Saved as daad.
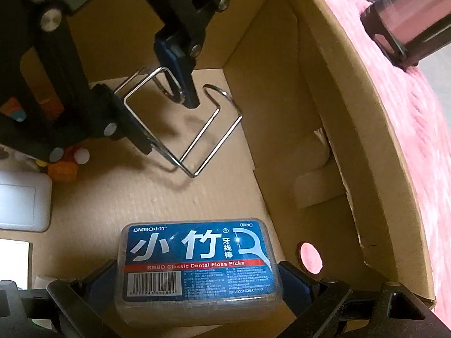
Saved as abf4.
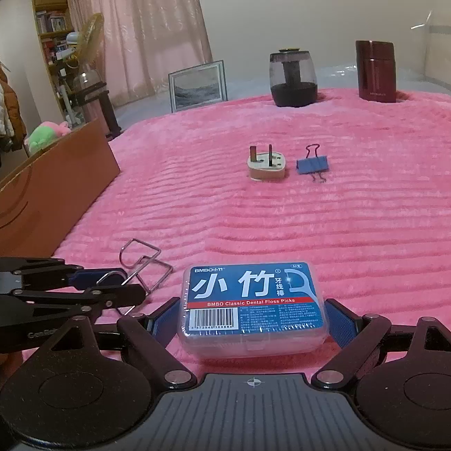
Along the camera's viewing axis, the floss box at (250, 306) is 124 mm out.
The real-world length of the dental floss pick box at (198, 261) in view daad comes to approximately 67 mm.
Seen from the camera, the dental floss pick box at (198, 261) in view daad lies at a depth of 114 mm.
